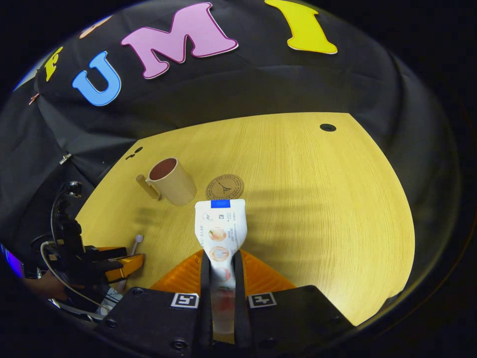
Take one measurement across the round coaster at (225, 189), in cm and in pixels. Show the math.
Actual size ≈ 9.0 cm
Opposite edges: (206, 186), (243, 186)
Size in pixels = 243 − 206 = 37 px
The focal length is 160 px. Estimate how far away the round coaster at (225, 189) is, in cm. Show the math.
Depth = focal length × actual size / size in pixels = 160 × 9.0 / 37 = 38.9 cm
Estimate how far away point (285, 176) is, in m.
0.336
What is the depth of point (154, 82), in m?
0.465
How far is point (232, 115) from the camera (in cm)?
60.5
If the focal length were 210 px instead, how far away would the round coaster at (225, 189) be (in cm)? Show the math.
Depth = focal length × actual size / size in pixels = 210 × 9.0 / 37 = 51.1 cm
